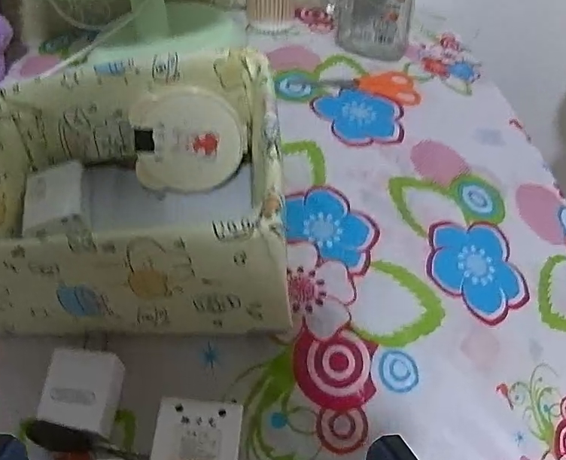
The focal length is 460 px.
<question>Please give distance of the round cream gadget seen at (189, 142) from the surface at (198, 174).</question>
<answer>24 millimetres</answer>
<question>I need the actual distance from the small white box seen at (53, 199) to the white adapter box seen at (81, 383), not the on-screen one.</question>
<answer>135 millimetres</answer>
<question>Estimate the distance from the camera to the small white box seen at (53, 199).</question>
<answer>289 millimetres</answer>
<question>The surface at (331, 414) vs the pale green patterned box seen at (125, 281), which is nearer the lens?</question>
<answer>The pale green patterned box seen at (125, 281)</answer>
